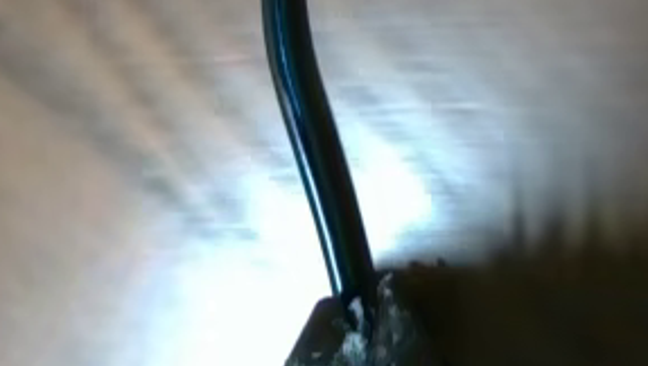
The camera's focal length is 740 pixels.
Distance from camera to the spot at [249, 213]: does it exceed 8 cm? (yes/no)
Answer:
yes
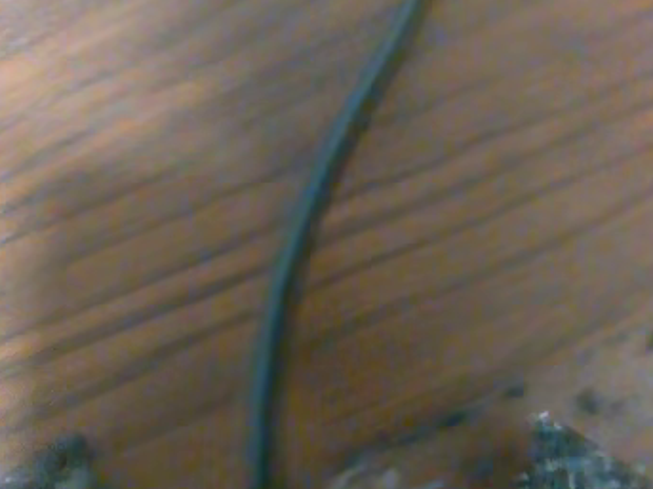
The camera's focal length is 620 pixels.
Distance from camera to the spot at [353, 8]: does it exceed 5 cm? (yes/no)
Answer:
yes
